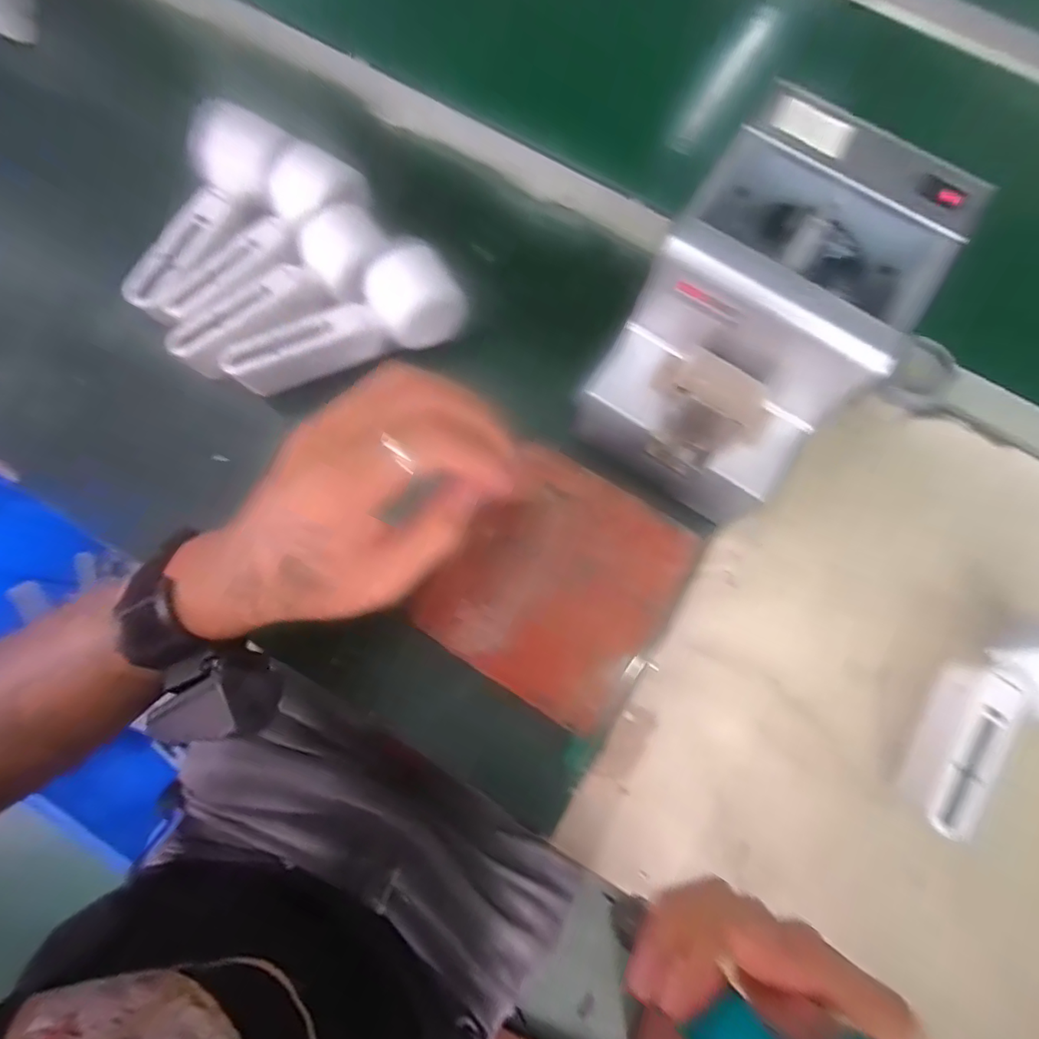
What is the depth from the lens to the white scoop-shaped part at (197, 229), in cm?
36.5
